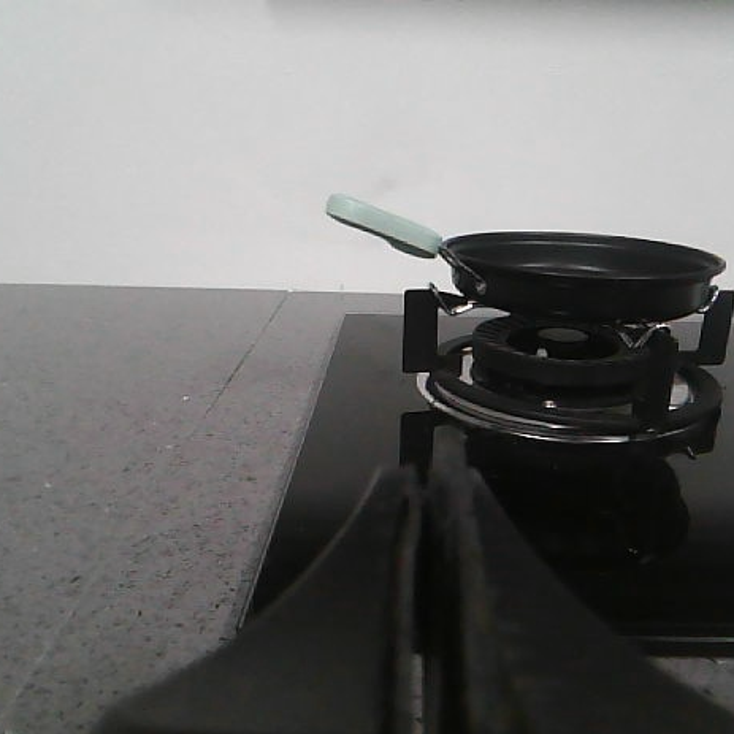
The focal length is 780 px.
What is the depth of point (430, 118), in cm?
70.0
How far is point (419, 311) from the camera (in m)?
0.448
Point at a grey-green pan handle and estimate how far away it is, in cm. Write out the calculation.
Pixel: (419, 241)
Opposite edges: (329, 202), (439, 250)
Size in pixels = √((439 − 329)² + (250 − 202)²) = 120 px
Real size ≈ 6.2 cm
Distance from the camera = focal length × real size ÷ size in pixels = 780 × 6.2 ÷ 120 = 40.3 cm
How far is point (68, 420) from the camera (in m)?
0.433
